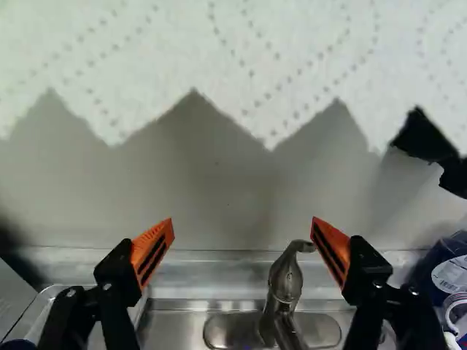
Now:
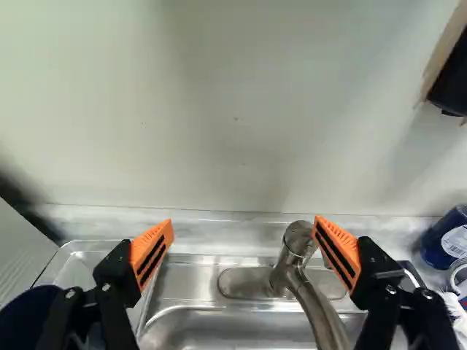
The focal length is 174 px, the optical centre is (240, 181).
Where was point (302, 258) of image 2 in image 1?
[288, 304]
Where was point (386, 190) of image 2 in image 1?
[369, 226]
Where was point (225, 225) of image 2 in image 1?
[212, 266]
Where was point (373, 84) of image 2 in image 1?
[339, 134]
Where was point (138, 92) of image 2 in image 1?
[128, 144]
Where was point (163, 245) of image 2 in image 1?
on the gripper
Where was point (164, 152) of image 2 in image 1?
[151, 194]
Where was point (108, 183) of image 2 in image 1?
[94, 225]
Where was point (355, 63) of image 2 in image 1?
[320, 119]
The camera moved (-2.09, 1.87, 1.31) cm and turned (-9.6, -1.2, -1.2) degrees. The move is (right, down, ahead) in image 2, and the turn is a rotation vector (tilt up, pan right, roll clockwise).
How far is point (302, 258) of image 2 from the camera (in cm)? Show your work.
In image 1: (288, 304)
Lens distortion: small
Without the rotation = (288, 304) rotated by (9.6, 1.2, 1.2) degrees = (285, 266)
Shift in x = 285 - 302 = -17 px
Pixels from centre = 285 - 240 = 45 px
Depth = (focal length · move right - pixels from centre · move ahead) / shift = (174 · (-2.09) - 45 · 1.31) / (-17) = (-363.66 - 58.95) / (-17) = -422.61 / (-17) = 24.9 cm
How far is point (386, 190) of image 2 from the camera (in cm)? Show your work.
In image 1: (369, 226)
Lens distortion: small
Without the rotation = (369, 226) rotated by (9.6, 1.2, 1.2) degrees = (370, 199)
Shift in x = 370 - 386 = -16 px
Pixels from centre = 370 - 240 = 130 px
Depth = (focal length · move right - pixels from centre · move ahead) / shift = (174 · (-2.09) - 130 · 1.31) / (-16) = (-363.66 - 170.3) / (-16) = -533.96 / (-16) = 33.4 cm
